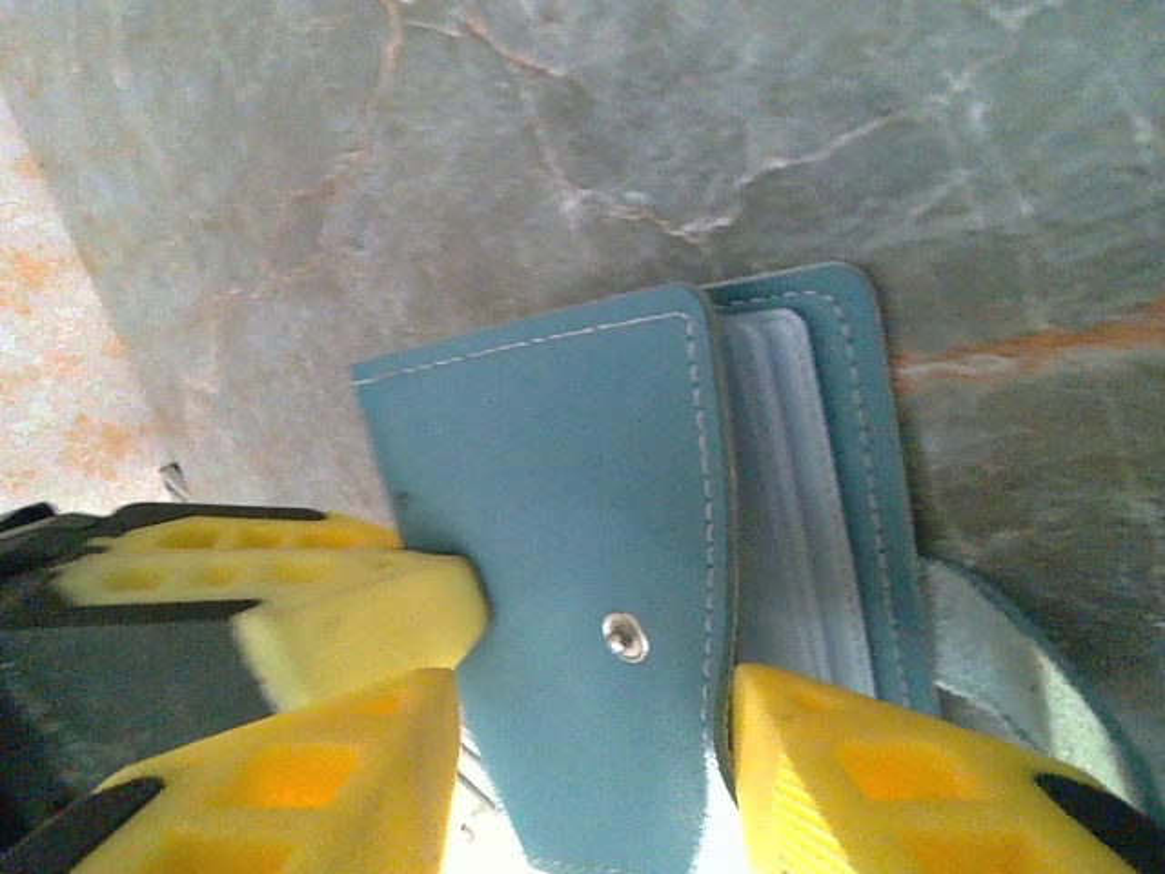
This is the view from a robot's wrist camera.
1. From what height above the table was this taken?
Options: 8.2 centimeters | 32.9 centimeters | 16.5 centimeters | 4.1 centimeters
8.2 centimeters
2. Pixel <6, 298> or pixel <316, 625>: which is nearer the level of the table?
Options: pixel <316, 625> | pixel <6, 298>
pixel <6, 298>
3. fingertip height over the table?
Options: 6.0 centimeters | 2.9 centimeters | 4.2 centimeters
4.2 centimeters
